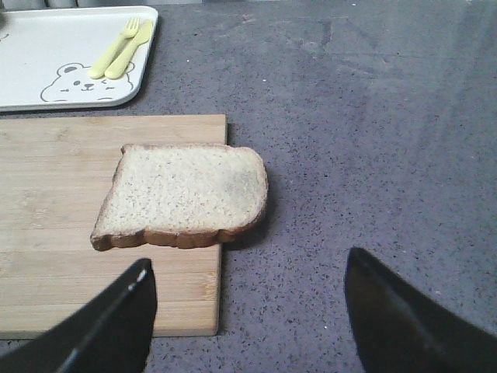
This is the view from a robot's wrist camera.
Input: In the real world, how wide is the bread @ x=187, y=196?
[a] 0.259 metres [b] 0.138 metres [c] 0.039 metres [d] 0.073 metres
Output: b
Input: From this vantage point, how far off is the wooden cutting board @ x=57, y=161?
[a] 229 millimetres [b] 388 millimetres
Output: b
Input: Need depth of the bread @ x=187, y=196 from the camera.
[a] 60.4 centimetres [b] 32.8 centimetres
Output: b
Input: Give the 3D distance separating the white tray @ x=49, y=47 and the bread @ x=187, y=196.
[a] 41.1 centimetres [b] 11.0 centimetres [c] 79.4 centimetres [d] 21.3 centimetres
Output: a
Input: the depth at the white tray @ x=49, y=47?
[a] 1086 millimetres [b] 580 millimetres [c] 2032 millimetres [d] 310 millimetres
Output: b
